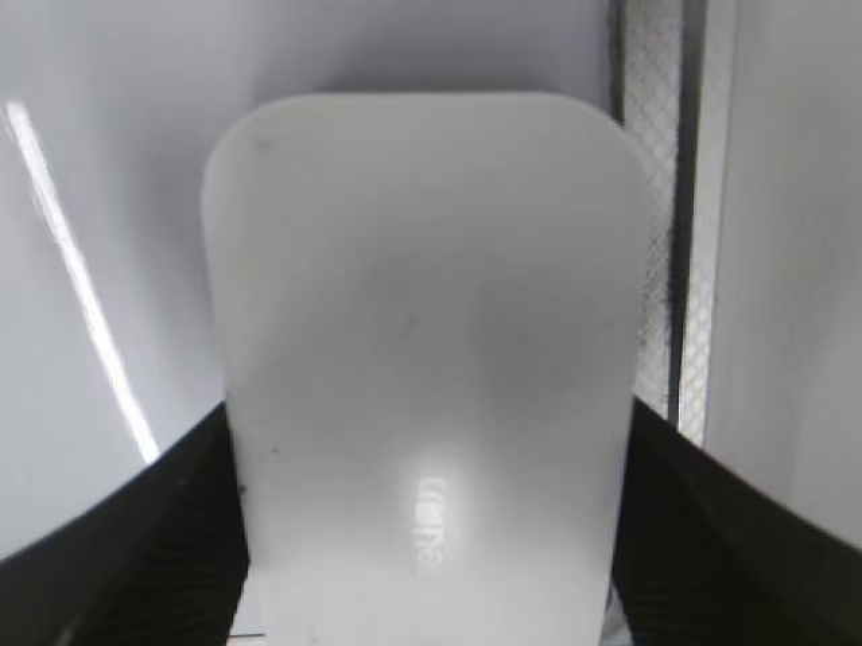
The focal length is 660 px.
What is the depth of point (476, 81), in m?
0.112
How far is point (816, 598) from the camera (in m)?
0.061
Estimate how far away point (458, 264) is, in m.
0.092
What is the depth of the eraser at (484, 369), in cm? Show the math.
Physical size ≈ 6.0 cm
Opposite edges: (224, 369), (633, 369)
Size in pixels = 633 − 224 = 409 px
Distance = focal length × physical size / size in pixels = 660 × 6.0 / 409 = 9.7 cm
